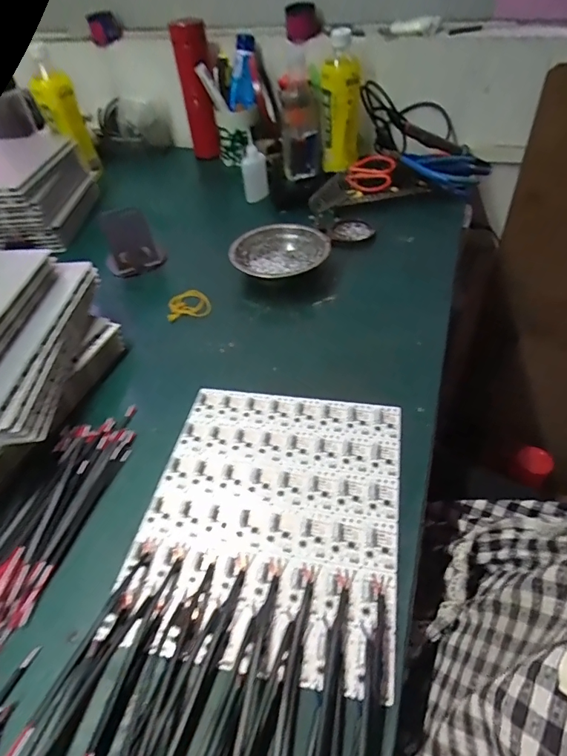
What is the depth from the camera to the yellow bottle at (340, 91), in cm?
68.7
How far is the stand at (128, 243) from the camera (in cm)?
61.1
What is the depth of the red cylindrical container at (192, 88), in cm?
78.2
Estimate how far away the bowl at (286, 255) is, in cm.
59.5
